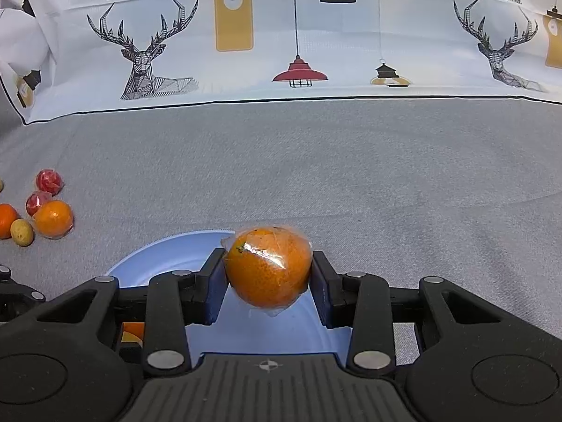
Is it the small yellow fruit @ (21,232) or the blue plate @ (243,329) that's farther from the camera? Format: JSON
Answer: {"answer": "small yellow fruit"}
